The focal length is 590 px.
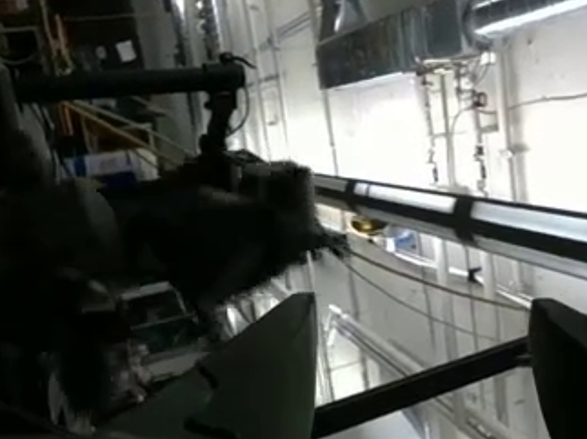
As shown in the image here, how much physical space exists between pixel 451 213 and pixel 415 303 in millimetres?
1504

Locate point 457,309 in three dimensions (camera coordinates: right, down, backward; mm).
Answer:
(985, 541, -3442)

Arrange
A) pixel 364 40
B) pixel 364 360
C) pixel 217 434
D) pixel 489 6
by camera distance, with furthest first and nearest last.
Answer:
pixel 364 360 → pixel 364 40 → pixel 489 6 → pixel 217 434

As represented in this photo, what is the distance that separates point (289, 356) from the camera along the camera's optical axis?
8.3cm

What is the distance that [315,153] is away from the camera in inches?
181.06

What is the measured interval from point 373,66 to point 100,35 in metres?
2.582

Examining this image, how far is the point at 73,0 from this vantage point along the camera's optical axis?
470.6 centimetres

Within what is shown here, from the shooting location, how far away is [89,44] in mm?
4768

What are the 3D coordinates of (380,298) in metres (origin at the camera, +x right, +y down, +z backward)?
(0.651, 0.583, -4.301)

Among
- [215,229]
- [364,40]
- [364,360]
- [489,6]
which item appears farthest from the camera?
[364,360]

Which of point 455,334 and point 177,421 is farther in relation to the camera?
point 455,334

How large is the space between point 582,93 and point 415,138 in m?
1.202

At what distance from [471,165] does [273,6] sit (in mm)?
2661

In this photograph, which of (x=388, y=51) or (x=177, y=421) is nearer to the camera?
(x=177, y=421)

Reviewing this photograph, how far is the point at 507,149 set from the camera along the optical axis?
278.7cm

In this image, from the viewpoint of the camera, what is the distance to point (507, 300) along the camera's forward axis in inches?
117.75

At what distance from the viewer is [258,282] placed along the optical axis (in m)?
0.372

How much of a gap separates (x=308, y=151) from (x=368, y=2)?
1.270m

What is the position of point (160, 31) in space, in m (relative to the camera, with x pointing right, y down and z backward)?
(-1.060, -1.535, -4.987)

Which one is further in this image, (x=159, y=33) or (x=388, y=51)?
(x=159, y=33)

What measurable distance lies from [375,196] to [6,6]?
126.93 inches

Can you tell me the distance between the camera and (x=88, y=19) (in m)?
4.760

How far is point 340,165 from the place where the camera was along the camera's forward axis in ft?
14.029
